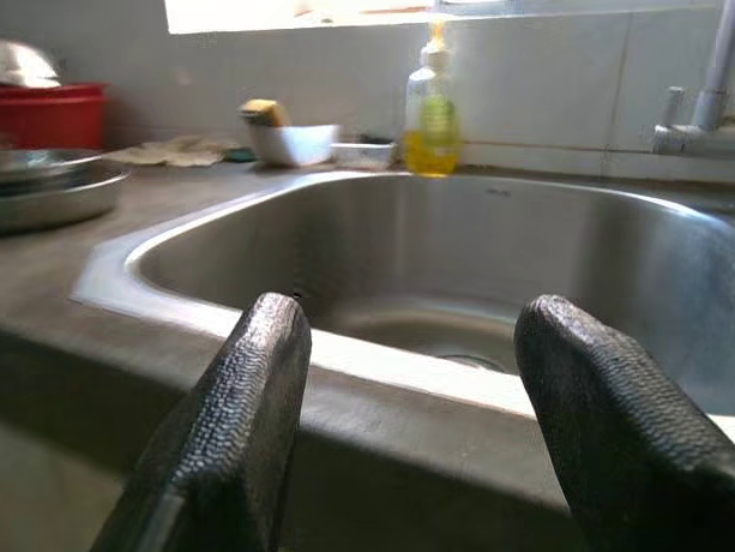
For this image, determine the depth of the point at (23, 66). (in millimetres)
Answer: 744 mm
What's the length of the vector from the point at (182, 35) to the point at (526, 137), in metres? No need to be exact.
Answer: 0.59 m
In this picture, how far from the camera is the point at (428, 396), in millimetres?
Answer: 183 mm
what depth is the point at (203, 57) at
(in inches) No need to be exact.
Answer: 32 in
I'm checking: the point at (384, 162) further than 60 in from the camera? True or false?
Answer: false
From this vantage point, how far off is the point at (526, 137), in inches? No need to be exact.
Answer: 25 in
